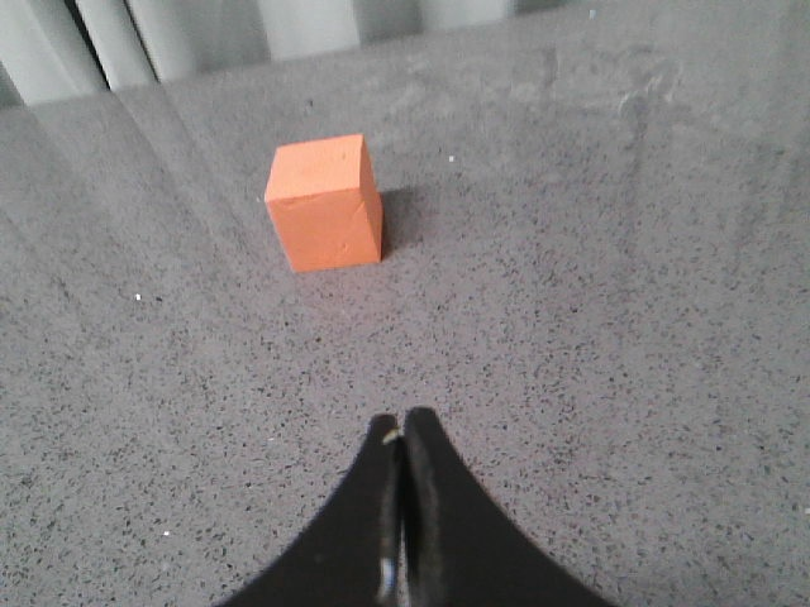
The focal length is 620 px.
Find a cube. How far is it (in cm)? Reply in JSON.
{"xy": [322, 196], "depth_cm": 35.1}
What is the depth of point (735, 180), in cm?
38.2
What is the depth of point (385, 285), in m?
0.379
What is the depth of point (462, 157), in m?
0.458
